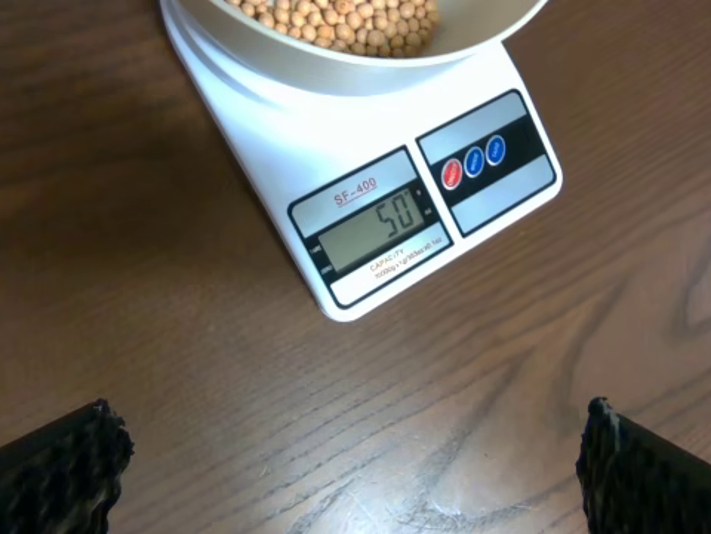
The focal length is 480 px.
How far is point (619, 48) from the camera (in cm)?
30.1
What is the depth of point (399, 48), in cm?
21.3
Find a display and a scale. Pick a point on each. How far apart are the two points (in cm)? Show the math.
Display: at (391, 220), depth ≈ 23.1 cm
Scale: at (394, 175), depth ≈ 23.2 cm
Offset across the image ≈ 2.1 cm
Depth offset = 23.2 − 23.1 = 0.1 cm
Total distance = √(offset across the image² + depth offset²) = √(2.1² + 0.1²) = 2.1 cm
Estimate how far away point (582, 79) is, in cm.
29.1
